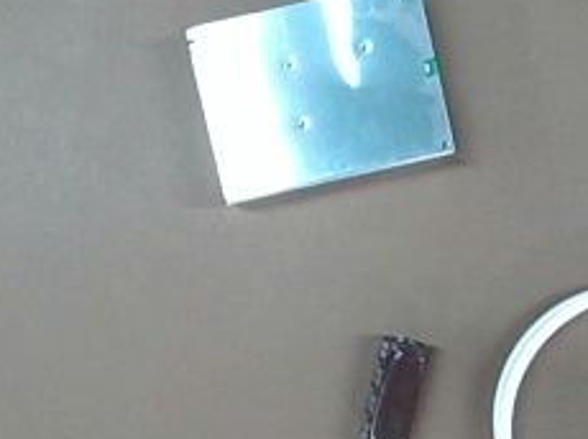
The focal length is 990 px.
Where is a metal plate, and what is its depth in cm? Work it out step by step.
Pixel: (318, 90)
Endpoints: (207, 117), (436, 64)
Size in the image = √((436 - 207)² + (117 - 64)²) = 235 px
Real size ≈ 12.9 cm
Depth = focal length × real size / size in the image = 990 × 12.9 / 235 = 54.3 cm
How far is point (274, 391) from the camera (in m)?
0.595
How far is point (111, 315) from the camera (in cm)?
59.1
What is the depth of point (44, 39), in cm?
57.8
